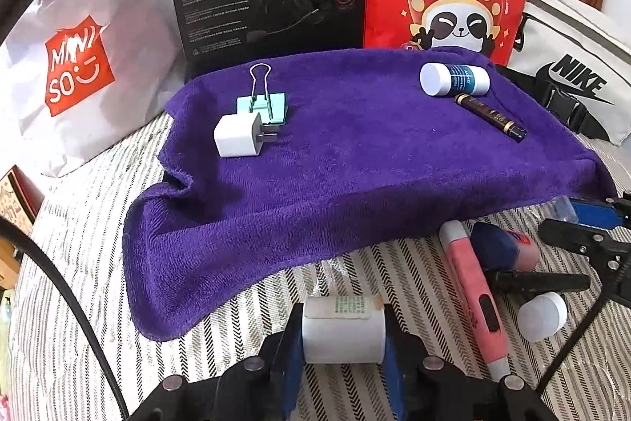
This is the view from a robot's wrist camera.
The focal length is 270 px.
If a divider is placed between the white roll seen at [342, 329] and the white charger plug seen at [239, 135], on which side of it in the image does the white charger plug end up, right or left?
Answer:
left
Turning the picture a quarter turn clockwise, is the white charger plug then above or below the white roll?
Answer:
above
With view-space z negative in front of the camera, would the white roll or the white charger plug have a z of greater magnitude? Answer the white roll or the white charger plug.
Answer:
the white charger plug
